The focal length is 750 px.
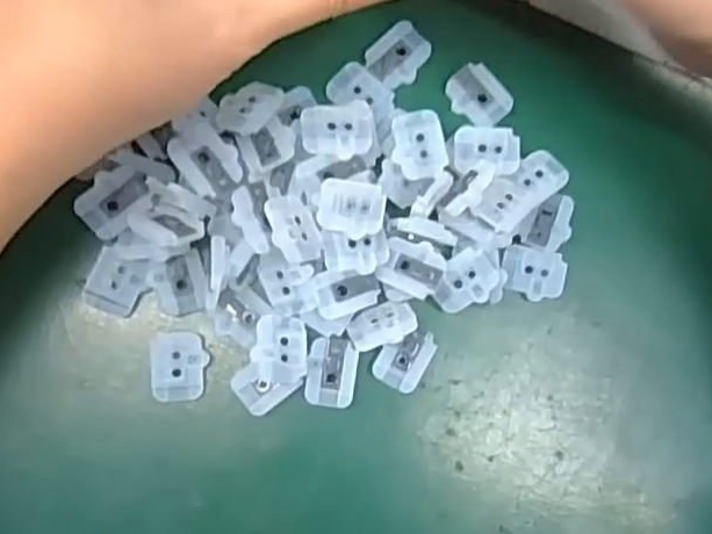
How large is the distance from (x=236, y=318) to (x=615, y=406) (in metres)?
0.130

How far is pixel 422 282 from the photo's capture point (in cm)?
23.6

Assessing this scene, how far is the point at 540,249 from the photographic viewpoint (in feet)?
0.808

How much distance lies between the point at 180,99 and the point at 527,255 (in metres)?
0.121

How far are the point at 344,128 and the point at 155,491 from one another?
128 millimetres

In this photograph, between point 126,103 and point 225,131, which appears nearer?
point 126,103

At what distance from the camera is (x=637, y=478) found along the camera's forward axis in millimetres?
247

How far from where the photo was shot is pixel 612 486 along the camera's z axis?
0.807 ft

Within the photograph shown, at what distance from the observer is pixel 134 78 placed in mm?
186

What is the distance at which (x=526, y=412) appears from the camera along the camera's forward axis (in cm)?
24.8

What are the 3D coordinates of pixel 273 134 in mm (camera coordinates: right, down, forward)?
(-26, -42, 238)

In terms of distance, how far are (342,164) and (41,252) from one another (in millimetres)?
95

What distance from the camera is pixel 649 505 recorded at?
0.247 m

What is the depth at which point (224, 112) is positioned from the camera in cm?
24.3

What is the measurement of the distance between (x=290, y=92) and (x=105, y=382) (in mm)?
109

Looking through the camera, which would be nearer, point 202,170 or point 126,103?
point 126,103

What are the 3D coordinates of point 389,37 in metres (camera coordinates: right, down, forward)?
(0.011, -0.077, 0.252)

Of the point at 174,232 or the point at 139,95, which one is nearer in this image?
the point at 139,95

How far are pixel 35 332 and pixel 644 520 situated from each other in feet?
0.675

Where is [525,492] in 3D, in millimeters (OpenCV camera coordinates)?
(56, 75, 246)

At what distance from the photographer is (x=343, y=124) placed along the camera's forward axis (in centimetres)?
23.3
